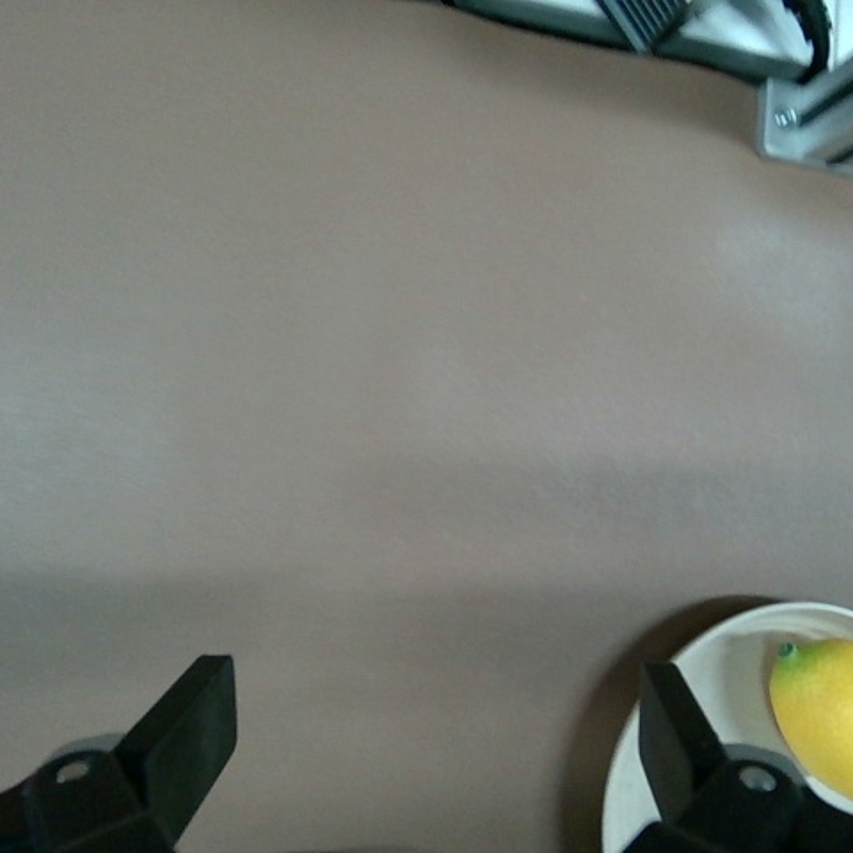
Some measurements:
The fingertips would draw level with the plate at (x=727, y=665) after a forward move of 6.6 inches.
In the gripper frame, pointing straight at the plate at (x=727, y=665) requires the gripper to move down.
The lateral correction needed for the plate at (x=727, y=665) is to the right.
